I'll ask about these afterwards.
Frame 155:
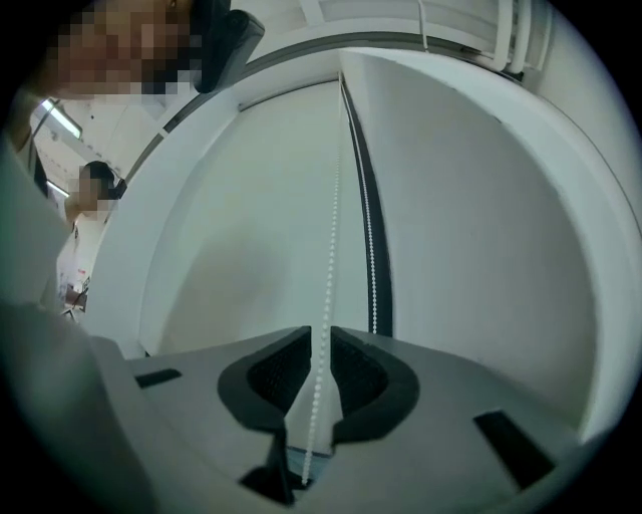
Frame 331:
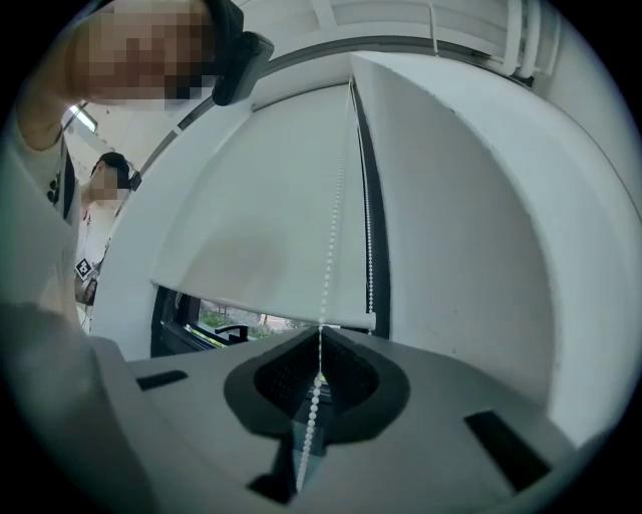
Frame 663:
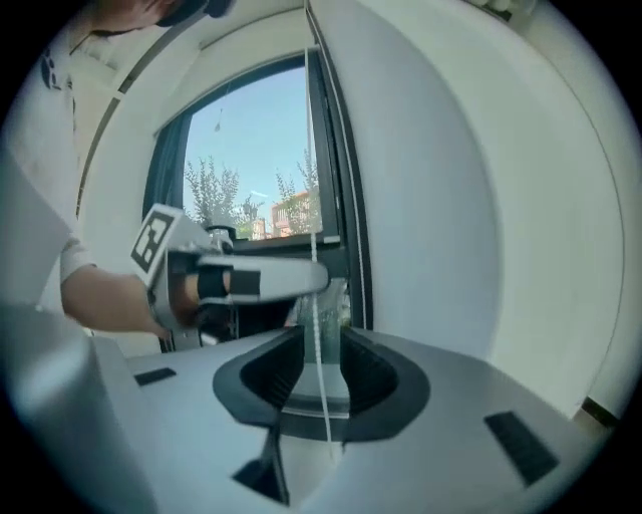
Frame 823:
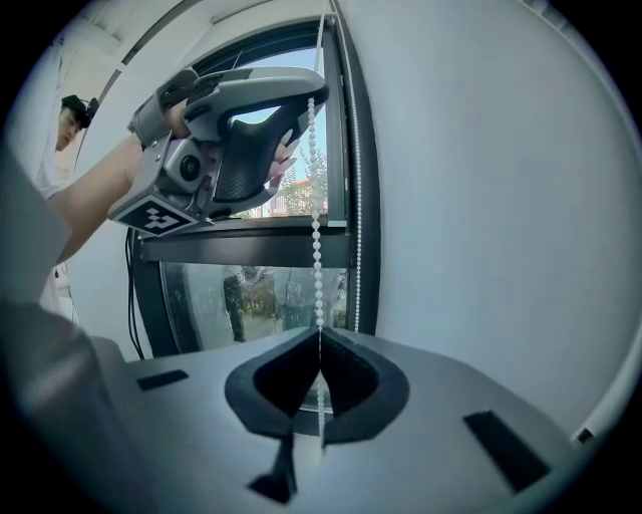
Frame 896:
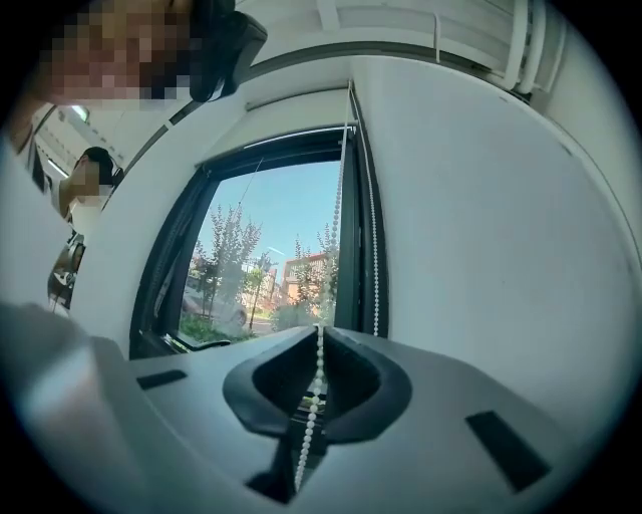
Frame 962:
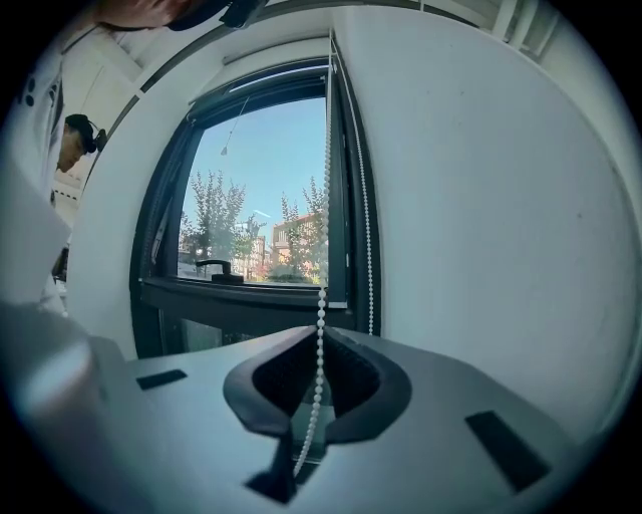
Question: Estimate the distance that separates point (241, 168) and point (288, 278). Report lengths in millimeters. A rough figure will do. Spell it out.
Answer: Four hundred four millimetres

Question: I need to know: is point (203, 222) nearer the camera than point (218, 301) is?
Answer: No

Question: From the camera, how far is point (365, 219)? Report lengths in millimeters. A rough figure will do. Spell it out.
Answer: Two hundred twenty-six millimetres

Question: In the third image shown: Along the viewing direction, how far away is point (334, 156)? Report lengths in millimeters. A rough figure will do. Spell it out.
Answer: Two hundred ninety-five millimetres

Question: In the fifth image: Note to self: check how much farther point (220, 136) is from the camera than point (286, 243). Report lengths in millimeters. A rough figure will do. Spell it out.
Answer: One hundred seventy-five millimetres

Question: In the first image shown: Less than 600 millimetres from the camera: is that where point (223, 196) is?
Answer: Yes

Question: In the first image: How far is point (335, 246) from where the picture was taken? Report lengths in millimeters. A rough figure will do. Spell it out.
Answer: Two hundred forty-three millimetres

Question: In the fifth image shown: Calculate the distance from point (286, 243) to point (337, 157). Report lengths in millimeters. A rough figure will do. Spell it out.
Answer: Three hundred thirty-seven millimetres

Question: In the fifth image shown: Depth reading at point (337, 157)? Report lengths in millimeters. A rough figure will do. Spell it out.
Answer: Four hundred sixty-one millimetres

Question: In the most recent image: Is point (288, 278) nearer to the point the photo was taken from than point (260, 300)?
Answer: No

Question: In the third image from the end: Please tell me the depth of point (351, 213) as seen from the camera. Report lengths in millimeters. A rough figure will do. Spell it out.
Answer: Two hundred sixty-one millimetres

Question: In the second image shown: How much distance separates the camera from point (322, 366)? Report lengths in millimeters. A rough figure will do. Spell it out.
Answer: Ninety-four millimetres

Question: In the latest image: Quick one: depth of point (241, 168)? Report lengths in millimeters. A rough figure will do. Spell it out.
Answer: Four hundred thirty-nine millimetres

